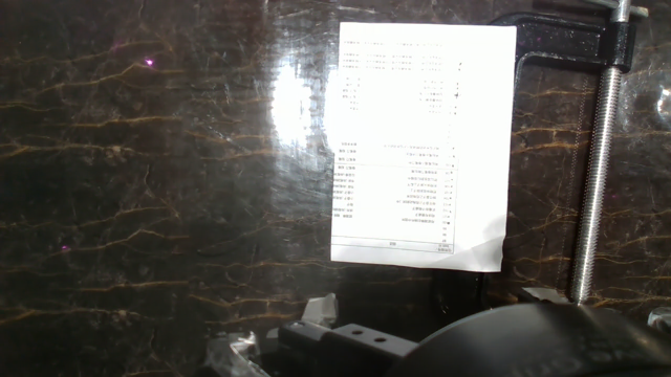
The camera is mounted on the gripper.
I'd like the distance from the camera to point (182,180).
Approximately 43 centimeters.

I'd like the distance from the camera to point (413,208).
Approximately 42 centimeters.

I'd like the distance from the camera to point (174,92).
Approximately 43 centimeters.

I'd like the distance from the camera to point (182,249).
Approximately 43 centimeters.

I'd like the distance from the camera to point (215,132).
Approximately 43 centimeters.

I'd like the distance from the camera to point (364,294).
Approximately 43 centimeters.

